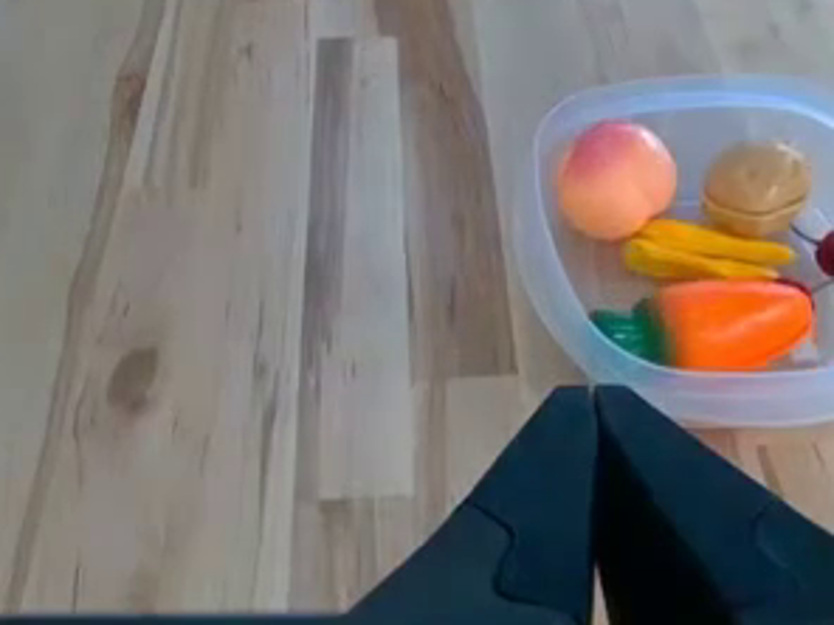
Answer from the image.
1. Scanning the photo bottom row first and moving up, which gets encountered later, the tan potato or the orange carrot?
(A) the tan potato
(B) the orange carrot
(A) the tan potato
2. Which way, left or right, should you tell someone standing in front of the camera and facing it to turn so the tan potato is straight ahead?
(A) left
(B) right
(A) left
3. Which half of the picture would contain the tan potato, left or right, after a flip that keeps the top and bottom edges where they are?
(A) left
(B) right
(A) left
